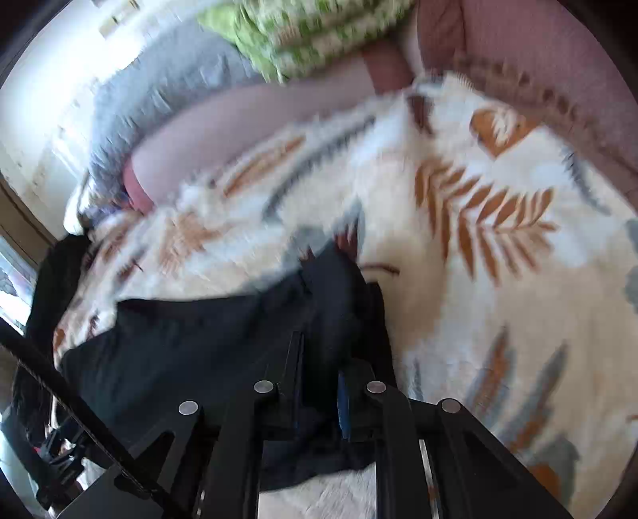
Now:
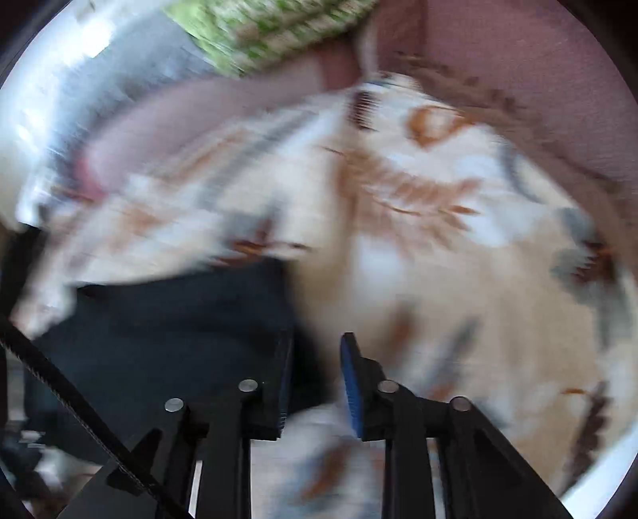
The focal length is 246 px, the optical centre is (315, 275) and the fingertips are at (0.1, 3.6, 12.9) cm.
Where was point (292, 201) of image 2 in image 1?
[369, 214]
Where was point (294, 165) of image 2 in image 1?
[364, 173]
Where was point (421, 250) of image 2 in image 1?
[507, 270]
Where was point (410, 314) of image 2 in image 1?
[503, 343]
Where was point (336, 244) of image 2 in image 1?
[423, 263]
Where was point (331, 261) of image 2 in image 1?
[420, 284]
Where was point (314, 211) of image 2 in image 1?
[395, 225]
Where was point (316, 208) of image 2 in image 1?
[396, 223]
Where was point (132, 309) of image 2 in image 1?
[180, 325]
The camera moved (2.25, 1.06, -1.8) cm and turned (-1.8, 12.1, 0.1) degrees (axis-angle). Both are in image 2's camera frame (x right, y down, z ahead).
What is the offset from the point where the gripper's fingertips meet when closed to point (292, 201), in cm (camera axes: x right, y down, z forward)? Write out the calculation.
Same point in image 1: (369, 214)
Lens distortion: too large to triangulate
Depth by eye ≈ 20.7 cm
Right of the camera ≈ -2.0 cm
Down from the camera ≈ -6.4 cm
From the fingertips = (right, down, depth) − fingertips = (-2.0, -6.4, 20.7) − (0.1, 3.6, 12.9) = (-2.1, -10.0, 7.8) cm
Between the fingers? no
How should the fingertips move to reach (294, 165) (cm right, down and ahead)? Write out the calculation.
Same point in image 1: (364, 173)
Lens distortion: too large to triangulate
Depth by eye ≈ 23.1 cm
Right of the camera ≈ -2.1 cm
Down from the camera ≈ -11.1 cm
From the fingertips = (right, down, depth) − fingertips = (-2.1, -11.1, 23.1) − (0.1, 3.6, 12.9) = (-2.2, -14.7, 10.2) cm
Between the fingers? no
